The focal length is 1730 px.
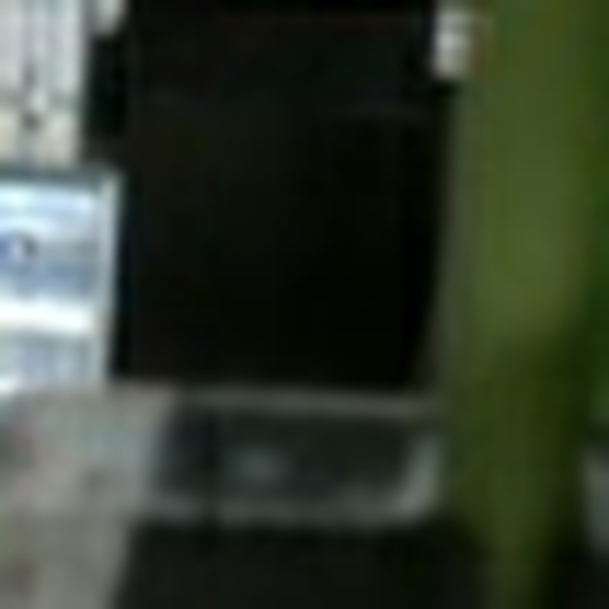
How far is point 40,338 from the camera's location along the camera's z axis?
50.1cm

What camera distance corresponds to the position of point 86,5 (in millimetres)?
483

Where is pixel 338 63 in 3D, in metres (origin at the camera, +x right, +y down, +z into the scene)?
(0.007, -0.046, 0.329)

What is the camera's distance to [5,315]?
1.631ft

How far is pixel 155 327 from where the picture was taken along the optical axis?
753 mm

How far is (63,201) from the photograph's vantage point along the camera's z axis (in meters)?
0.487

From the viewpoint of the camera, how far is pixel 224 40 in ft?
1.073

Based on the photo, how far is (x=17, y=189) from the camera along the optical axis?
486 mm

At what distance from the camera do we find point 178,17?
32.5 cm

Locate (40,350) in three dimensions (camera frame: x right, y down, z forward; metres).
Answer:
(-0.075, 0.013, 0.502)

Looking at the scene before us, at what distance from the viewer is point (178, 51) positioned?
1.074 ft

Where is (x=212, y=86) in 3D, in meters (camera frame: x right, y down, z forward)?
(-0.017, -0.041, 0.331)
